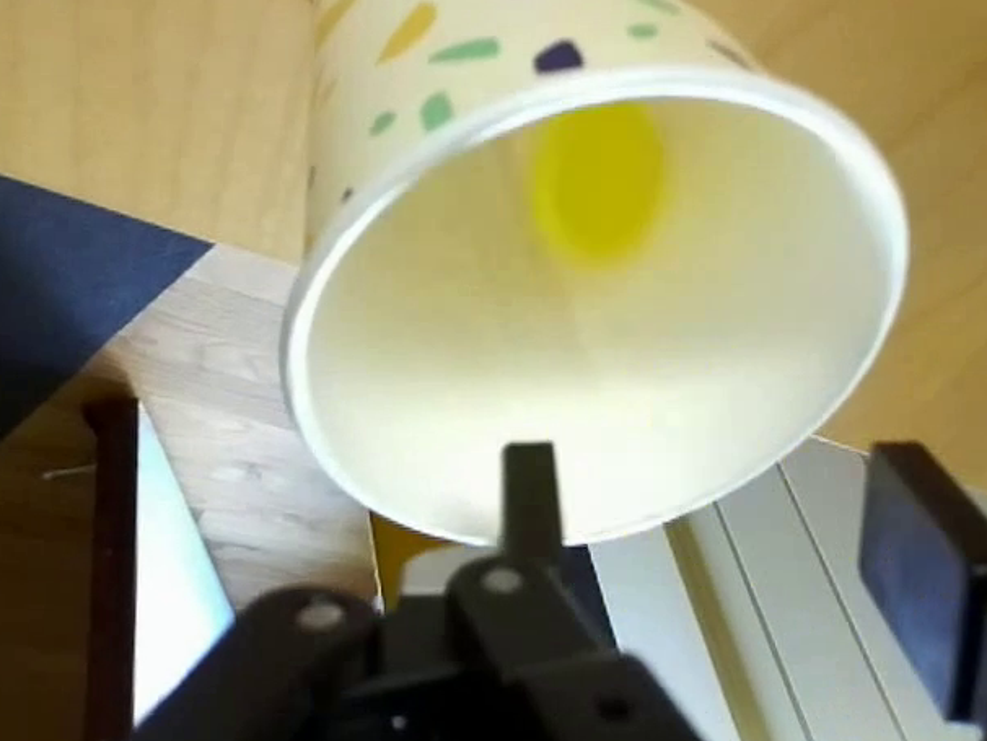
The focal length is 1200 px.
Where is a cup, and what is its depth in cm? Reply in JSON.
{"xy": [601, 282], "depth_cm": 22.0}
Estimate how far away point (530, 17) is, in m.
0.158
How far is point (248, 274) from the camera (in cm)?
132.0
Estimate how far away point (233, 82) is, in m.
0.250
